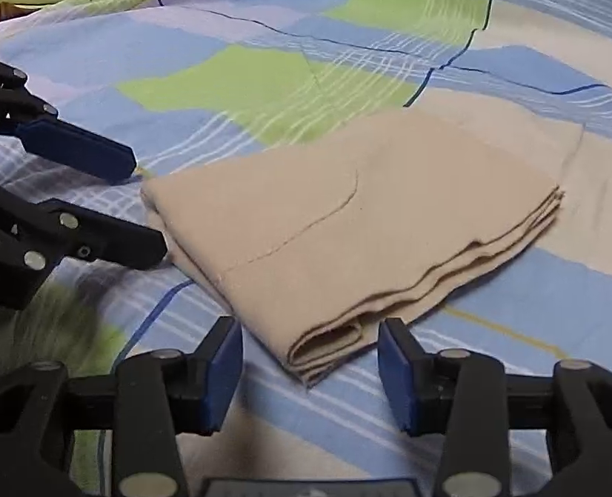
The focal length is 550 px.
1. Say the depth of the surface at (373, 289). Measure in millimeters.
Around 164 mm.
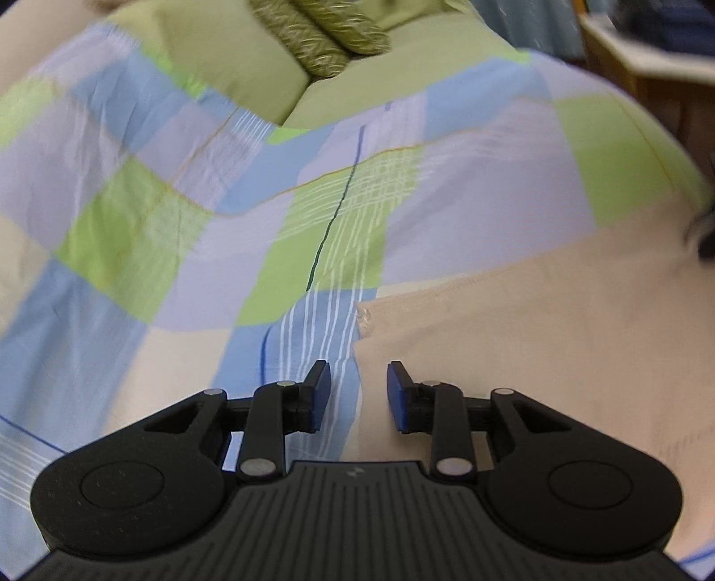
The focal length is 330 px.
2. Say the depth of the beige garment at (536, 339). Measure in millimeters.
Around 137 mm.
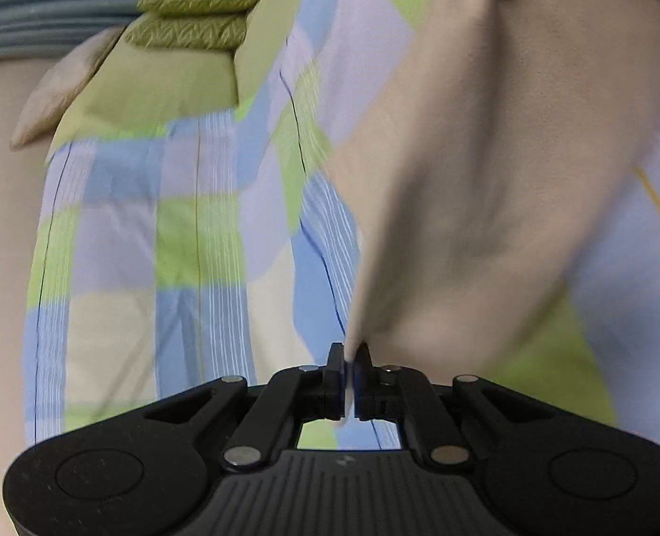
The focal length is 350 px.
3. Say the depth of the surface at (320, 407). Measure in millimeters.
Around 100 mm.
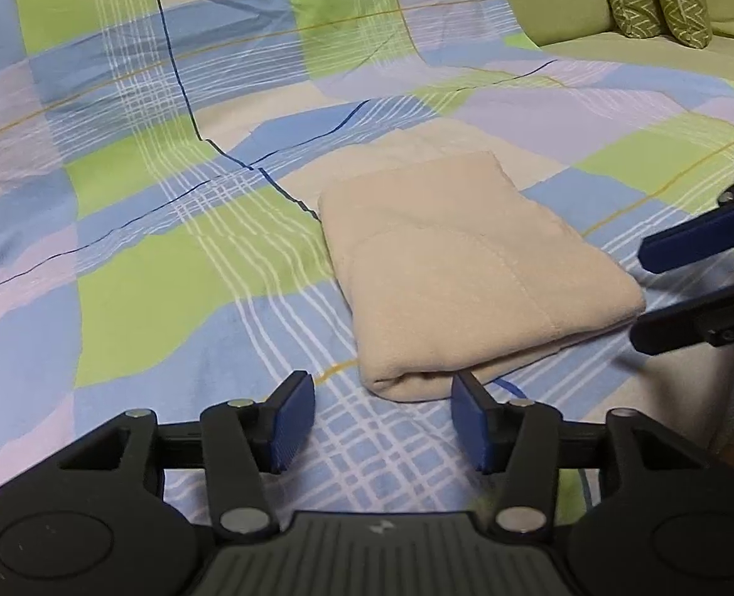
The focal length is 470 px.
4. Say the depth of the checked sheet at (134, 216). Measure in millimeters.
Around 376 mm.
